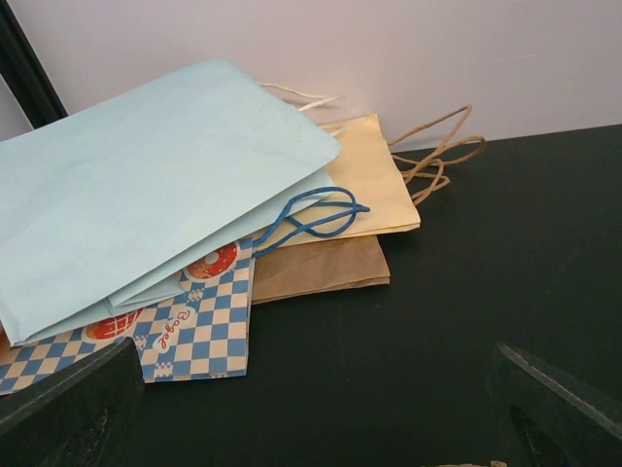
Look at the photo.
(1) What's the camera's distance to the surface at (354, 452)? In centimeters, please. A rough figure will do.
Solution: about 20 cm
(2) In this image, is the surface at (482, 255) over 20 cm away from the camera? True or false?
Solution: true
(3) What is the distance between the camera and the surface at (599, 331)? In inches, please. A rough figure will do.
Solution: about 9 in
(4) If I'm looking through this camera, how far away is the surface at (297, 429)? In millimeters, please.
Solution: about 212 mm
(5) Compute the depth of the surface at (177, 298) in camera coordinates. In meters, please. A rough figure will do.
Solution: about 0.29 m
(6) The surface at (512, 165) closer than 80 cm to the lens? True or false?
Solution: true
